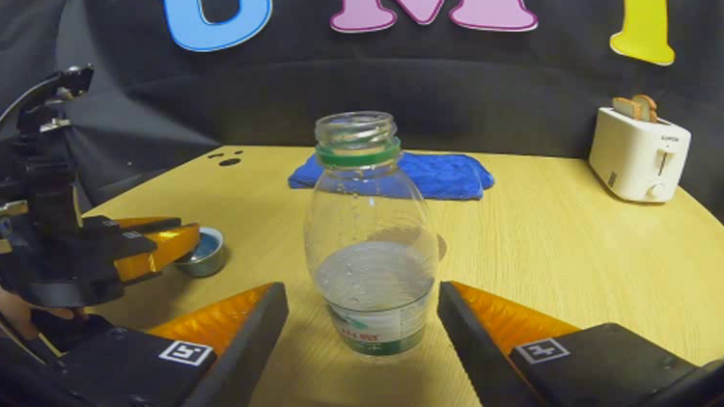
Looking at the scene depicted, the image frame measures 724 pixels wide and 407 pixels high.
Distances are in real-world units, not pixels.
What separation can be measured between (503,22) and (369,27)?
0.24 metres

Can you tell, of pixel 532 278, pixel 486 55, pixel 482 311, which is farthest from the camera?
pixel 486 55

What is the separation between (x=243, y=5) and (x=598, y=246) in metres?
0.75

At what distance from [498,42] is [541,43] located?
0.271 ft

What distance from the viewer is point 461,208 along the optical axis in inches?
16.53

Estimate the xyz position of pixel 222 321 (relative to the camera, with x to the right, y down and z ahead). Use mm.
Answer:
(-55, 55, 107)

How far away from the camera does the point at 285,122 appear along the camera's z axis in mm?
655

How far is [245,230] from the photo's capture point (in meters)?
0.41

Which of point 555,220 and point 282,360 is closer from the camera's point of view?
point 282,360

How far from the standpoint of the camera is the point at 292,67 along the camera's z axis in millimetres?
557

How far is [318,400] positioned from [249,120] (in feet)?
2.14

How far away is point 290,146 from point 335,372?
0.60m

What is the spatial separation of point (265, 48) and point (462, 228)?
534mm

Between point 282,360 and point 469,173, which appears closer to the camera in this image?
point 282,360

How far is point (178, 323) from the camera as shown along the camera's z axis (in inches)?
3.89

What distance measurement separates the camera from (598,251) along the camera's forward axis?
0.29 metres

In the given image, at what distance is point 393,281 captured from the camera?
14.5cm

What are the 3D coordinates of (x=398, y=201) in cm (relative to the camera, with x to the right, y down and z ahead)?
(1.6, -0.1, 13.4)

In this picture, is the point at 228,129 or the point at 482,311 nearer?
the point at 482,311

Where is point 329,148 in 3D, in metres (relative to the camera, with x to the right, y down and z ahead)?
(-0.013, -0.026, 0.123)

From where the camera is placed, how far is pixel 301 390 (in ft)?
0.63

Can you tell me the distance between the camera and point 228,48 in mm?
532

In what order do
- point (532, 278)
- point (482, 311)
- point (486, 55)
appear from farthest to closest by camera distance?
point (486, 55)
point (532, 278)
point (482, 311)
